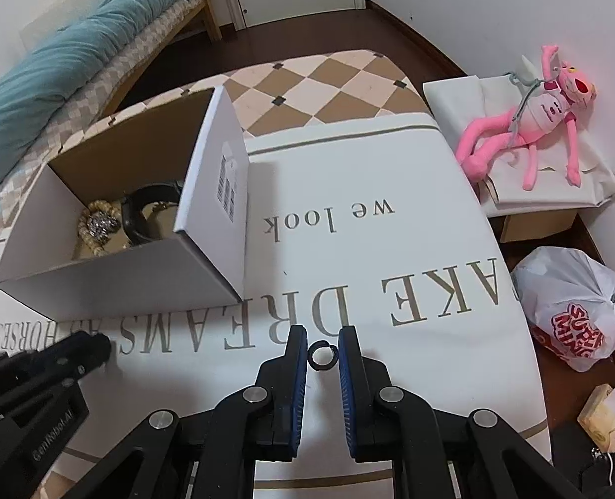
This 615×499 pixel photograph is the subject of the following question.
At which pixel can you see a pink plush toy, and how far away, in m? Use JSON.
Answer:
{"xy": [533, 113], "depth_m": 0.478}

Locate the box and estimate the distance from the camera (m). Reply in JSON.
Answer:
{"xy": [219, 227], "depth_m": 0.146}

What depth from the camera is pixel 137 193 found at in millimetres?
198

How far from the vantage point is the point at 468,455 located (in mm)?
54

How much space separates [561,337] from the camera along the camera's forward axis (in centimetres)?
37.4

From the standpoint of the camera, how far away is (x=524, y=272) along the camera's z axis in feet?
1.668

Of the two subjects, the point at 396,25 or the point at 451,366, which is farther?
the point at 396,25

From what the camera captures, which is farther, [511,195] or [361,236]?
[511,195]

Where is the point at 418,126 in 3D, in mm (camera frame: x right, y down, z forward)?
(90, -101, 225)

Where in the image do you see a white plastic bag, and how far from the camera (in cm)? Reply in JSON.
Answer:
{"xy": [572, 317], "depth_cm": 36.4}

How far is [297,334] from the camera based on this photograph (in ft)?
0.371

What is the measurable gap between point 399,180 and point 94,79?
0.754 m

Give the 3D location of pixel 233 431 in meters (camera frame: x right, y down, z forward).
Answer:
(-0.017, 0.042, 0.060)

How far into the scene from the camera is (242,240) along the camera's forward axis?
18.5cm

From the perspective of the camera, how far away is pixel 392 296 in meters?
0.158

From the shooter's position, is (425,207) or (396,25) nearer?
(425,207)

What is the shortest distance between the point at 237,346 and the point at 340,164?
141 millimetres

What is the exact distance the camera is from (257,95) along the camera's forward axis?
28.7cm

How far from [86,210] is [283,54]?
1.464 meters

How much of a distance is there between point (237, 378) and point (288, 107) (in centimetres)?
23.1
